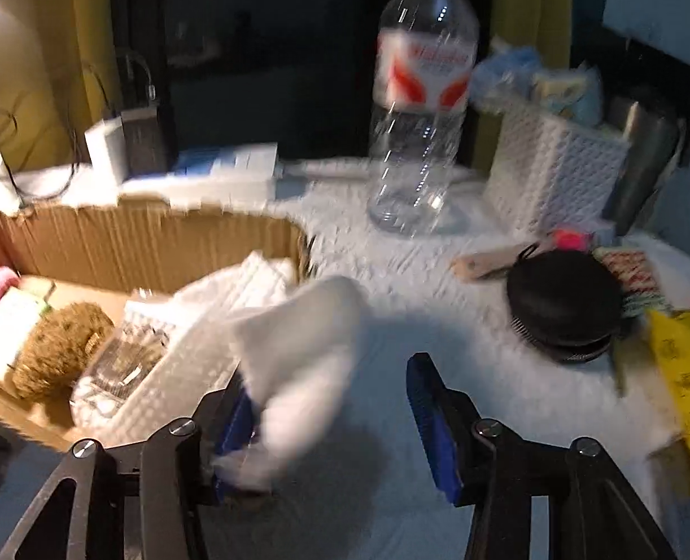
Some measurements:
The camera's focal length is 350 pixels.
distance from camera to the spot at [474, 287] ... 23.6 cm
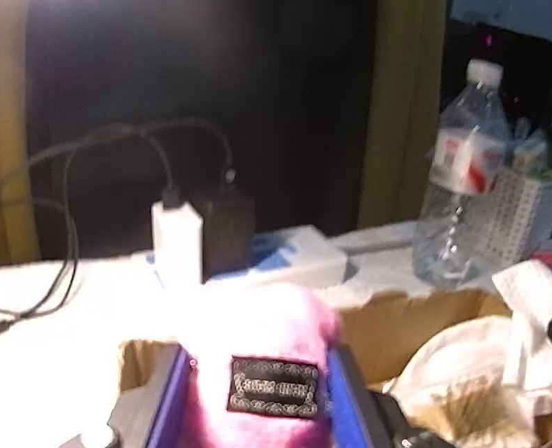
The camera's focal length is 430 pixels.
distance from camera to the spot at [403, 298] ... 26.9 cm
